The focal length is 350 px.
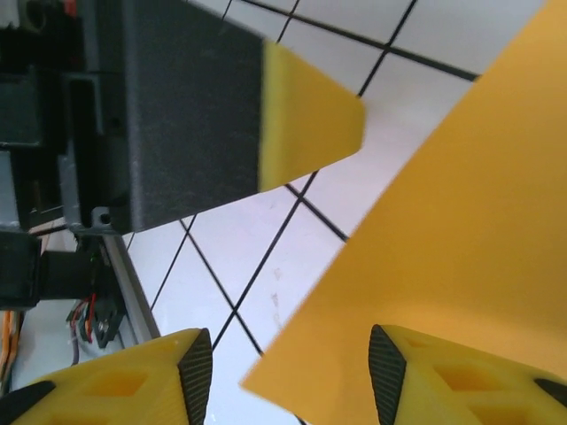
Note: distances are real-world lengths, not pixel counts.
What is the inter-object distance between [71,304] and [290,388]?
0.49 metres

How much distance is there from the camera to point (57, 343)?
589 millimetres

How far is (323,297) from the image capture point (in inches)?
7.99

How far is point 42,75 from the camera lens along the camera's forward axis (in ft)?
0.27

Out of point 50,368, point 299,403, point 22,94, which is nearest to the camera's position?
point 22,94

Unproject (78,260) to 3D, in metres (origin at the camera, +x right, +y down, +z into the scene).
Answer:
(-0.259, 0.056, 0.440)

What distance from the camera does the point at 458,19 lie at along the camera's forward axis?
16.8cm

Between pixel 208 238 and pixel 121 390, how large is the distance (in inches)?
9.06

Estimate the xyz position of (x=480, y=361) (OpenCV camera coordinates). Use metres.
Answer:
(0.039, 0.029, 0.068)

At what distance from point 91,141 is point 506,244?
6.05 inches

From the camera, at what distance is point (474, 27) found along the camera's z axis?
162 millimetres

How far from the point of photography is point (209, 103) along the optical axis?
0.08m

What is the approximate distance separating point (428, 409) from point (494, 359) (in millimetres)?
22

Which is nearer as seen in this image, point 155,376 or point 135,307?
point 155,376

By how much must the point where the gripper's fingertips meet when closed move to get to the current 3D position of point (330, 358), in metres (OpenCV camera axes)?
(0.024, 0.045, 0.101)

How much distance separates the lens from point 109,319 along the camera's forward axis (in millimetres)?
408

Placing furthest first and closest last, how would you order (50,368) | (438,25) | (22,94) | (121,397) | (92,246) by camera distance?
(50,368) > (92,246) > (438,25) > (22,94) > (121,397)

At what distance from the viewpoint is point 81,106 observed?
8.9 cm

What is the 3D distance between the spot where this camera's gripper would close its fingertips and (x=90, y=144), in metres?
0.08

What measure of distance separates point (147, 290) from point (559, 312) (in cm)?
34.7

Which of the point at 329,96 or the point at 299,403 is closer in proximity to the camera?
the point at 329,96

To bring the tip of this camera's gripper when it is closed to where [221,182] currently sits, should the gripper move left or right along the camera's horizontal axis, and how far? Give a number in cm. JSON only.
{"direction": "left", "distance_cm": 1.7}

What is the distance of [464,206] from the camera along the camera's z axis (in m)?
0.15

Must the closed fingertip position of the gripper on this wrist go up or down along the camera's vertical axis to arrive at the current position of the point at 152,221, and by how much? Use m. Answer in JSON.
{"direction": "up", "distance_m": 0.033}

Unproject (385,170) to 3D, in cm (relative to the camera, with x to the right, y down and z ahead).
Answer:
(5.5, -2.4, 18.6)

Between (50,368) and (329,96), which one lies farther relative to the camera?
(50,368)

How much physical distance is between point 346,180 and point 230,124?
13.0cm
